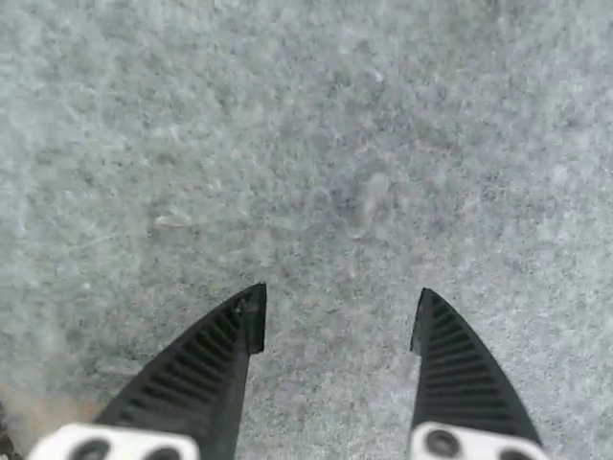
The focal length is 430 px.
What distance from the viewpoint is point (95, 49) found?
135 mm

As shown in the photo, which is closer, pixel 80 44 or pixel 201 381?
pixel 201 381

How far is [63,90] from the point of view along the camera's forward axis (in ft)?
0.446

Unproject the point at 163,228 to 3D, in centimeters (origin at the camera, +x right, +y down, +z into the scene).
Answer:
(-5.2, -0.1, 15.0)

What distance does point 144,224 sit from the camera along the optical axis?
14.9 cm

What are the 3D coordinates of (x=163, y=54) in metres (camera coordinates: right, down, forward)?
(-0.049, -0.057, 0.140)

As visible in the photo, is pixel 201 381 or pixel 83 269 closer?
pixel 201 381

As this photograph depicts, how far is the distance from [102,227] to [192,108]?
0.165ft

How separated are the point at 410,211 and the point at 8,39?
14.5 cm

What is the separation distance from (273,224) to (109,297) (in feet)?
0.204

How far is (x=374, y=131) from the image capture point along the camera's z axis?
159 millimetres

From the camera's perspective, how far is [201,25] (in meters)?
0.140

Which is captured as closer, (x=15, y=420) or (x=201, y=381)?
(x=201, y=381)

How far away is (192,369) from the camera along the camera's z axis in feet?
0.312

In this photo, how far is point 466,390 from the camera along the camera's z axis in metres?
0.091

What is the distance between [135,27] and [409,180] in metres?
0.107

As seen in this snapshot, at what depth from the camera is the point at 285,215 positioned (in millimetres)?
159

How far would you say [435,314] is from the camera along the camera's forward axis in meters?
0.120

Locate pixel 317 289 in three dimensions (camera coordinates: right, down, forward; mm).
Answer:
(1, 23, 167)

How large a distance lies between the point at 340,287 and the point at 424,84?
8.2cm

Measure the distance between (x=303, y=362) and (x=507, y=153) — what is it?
0.383 feet
